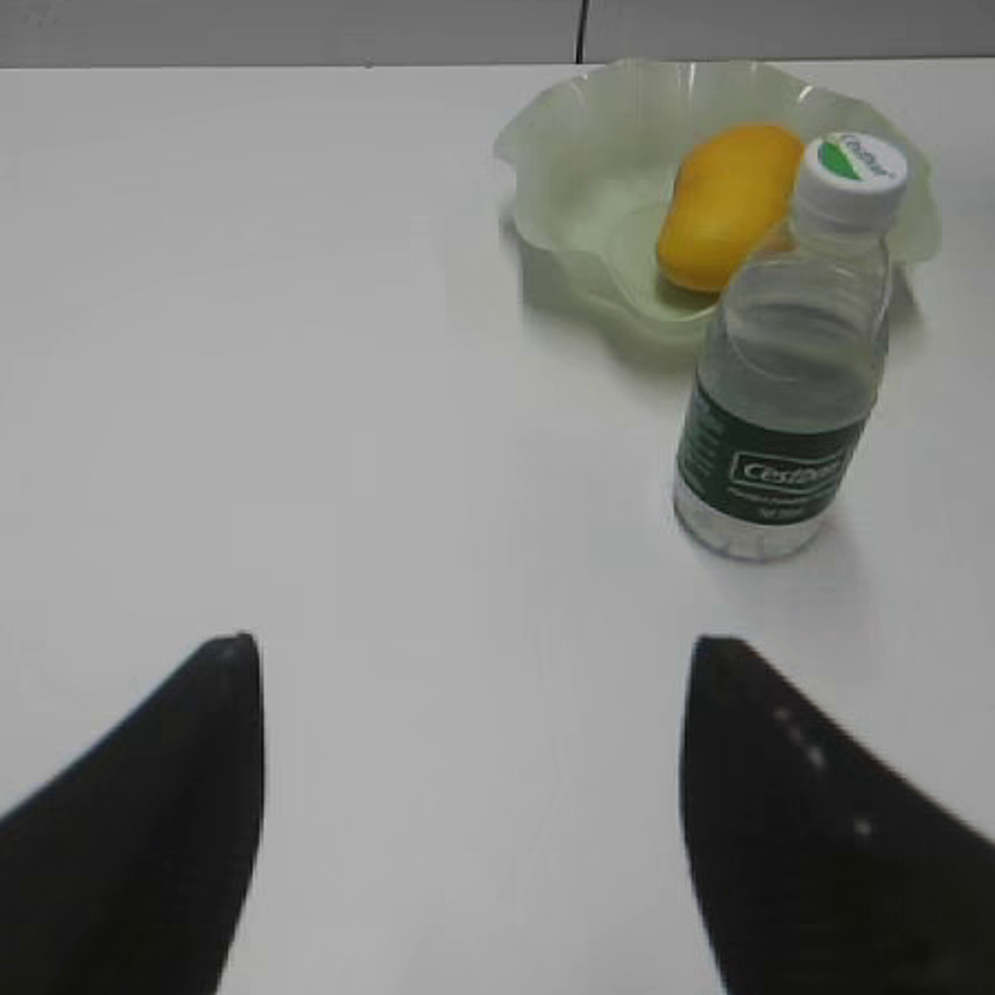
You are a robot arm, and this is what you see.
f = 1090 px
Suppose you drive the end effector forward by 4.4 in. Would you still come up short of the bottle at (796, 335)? yes
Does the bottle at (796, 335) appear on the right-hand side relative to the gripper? yes
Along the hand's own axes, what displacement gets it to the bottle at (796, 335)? right: 4.3 in; down: 1.0 in; forward: 9.6 in
